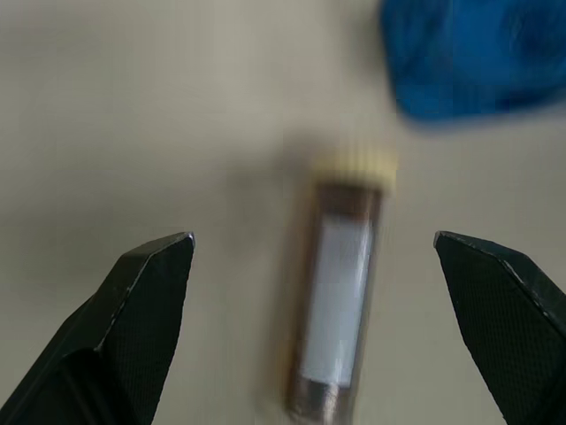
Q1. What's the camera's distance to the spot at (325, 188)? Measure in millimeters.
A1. 133 mm

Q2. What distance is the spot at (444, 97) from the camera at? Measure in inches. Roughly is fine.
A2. 6 in

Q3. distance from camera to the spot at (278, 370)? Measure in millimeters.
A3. 140 mm

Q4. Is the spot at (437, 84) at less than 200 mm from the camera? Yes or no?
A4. yes

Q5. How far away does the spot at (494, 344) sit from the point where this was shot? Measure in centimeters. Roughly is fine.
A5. 7 cm

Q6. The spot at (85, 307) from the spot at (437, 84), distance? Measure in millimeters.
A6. 162 mm

